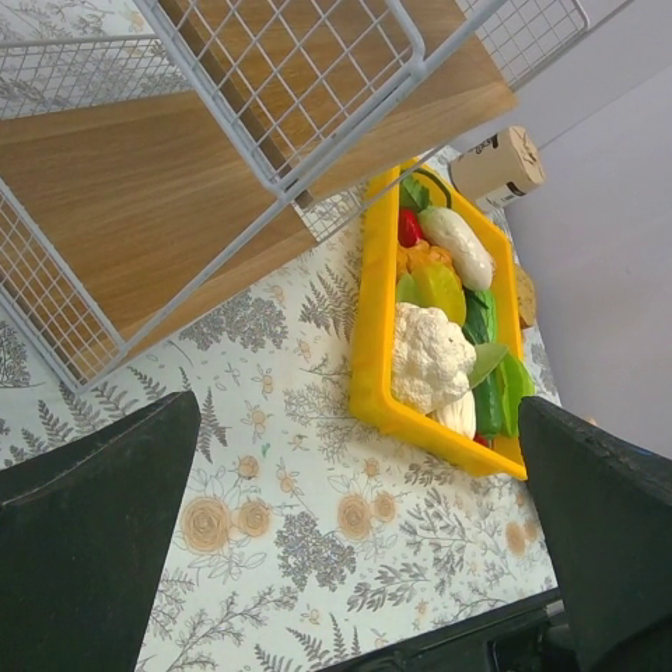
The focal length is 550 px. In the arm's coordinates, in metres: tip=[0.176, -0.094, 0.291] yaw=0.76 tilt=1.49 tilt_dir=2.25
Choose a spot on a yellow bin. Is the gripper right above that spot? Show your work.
Yellow bin: pixel (374, 405)
Spot straight below the gripper: (28, 557)
Error right in the picture ≈ 0.227 m
Error up in the picture ≈ 0.158 m
Picture right, in the arm's axes = (cos(yaw), sin(yaw)) = (cos(0.76), sin(0.76)) = (0.725, 0.689)
Picture up, in the arm's axes = (-sin(yaw), cos(yaw)) = (-0.689, 0.725)
Move = error right · picture right + error up · picture up = 0.227 · (0.725, 0.689) + 0.158 · (-0.689, 0.725) = (0.056, 0.271) m
New position = tip + move = (0.176, -0.094) + (0.056, 0.271) = (0.232, 0.177) m
Distance to move = √(0.056² + 0.271²) = 0.277 m
Lined up (within 0.02 m)? 0.277 ≥ 0.02, so no
